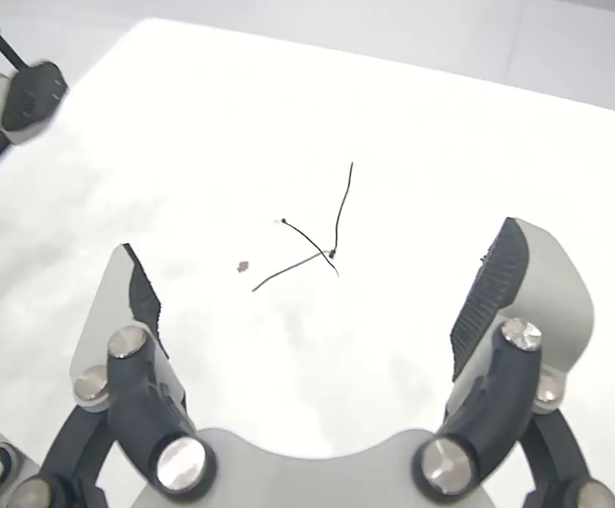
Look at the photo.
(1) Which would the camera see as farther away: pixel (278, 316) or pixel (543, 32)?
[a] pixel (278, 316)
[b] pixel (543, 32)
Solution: b
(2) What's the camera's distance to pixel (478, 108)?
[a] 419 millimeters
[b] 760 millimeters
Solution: a
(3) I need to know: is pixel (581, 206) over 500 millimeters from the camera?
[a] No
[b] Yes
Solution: a
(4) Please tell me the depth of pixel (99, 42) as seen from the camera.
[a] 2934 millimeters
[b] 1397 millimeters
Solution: b
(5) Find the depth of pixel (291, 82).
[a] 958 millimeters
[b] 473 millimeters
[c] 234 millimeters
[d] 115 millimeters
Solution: b
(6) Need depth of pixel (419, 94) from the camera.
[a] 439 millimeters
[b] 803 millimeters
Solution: a
